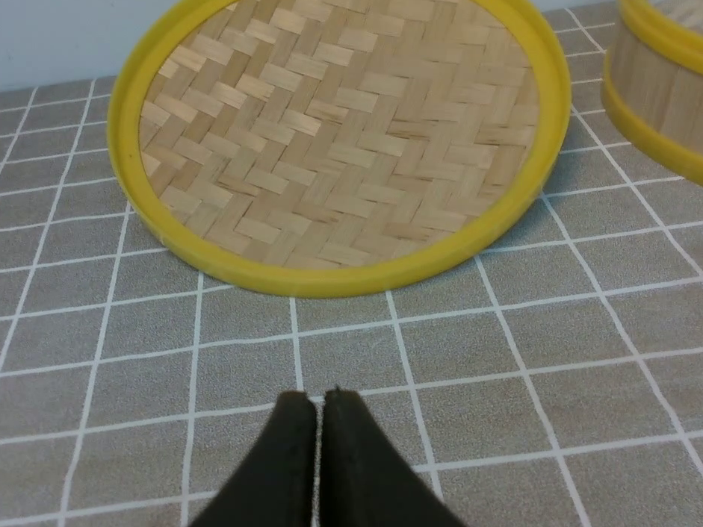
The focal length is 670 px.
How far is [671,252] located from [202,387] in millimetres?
235

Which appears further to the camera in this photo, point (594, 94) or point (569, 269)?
point (594, 94)

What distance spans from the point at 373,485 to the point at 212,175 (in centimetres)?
32.1

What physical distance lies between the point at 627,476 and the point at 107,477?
0.199 metres

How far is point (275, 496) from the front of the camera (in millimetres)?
80

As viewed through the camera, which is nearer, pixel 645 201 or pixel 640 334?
pixel 640 334

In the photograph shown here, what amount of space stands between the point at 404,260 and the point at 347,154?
0.094m

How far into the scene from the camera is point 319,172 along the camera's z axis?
1.284 feet

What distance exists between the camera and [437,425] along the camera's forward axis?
0.276m

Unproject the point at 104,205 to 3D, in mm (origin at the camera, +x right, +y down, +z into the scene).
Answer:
(-150, -35, 402)

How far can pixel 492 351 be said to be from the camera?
30.3cm

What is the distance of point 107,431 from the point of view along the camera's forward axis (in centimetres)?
28.0

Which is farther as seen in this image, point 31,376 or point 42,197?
point 42,197

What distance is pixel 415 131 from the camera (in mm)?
405

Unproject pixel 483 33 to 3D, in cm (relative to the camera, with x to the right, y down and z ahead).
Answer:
(8.0, -14.1, 42.3)

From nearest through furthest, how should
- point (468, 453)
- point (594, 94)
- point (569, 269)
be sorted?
point (468, 453) < point (569, 269) < point (594, 94)

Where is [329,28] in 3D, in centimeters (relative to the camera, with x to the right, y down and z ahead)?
(-1.5, -15.6, 45.0)

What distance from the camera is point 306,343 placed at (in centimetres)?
31.2

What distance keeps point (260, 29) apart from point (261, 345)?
9.14 inches

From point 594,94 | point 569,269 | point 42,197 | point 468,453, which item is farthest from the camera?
point 594,94

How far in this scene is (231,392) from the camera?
29.3cm

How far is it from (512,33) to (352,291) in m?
0.198

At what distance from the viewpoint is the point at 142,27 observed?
51.5cm
